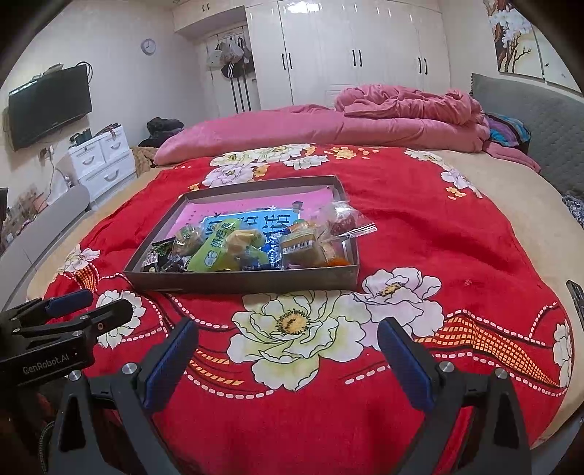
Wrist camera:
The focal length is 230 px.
the spot at 250,211 camera range: 0.370m
the spot at 361,204/the spot at 151,217 farther from lens: the spot at 151,217
the spot at 204,167 to the spot at 151,217 dist: 0.286m
